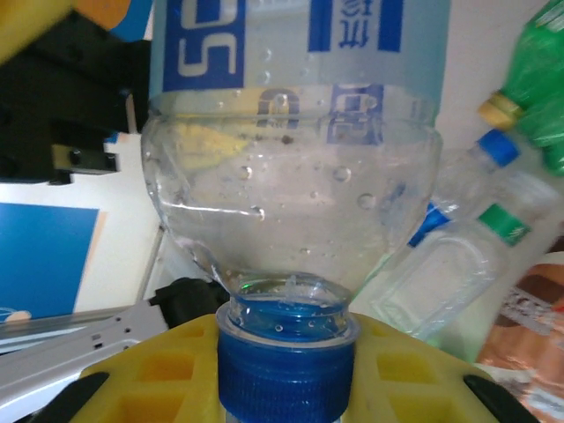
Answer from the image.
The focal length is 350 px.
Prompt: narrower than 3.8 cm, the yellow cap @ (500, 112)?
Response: yes

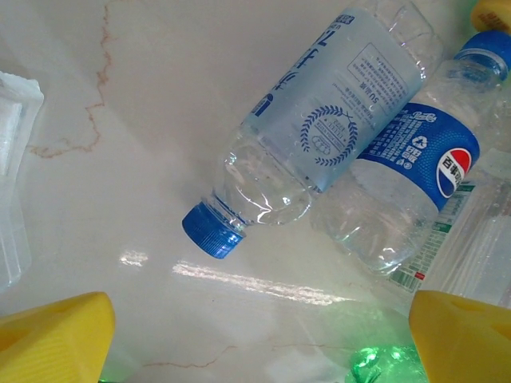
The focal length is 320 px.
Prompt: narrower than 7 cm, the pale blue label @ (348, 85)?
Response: yes

